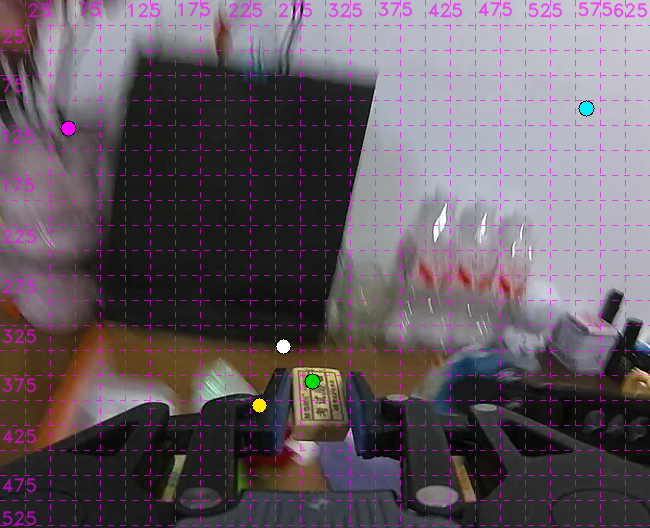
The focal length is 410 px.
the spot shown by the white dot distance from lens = 43.7 centimeters
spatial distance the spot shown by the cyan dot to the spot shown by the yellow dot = 64.3 centimeters
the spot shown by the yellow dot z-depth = 10.1 centimeters
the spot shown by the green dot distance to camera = 13.0 centimeters
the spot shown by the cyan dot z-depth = 49.7 centimeters
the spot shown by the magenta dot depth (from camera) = 33.4 centimeters
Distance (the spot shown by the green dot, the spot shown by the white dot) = 31.4 centimeters
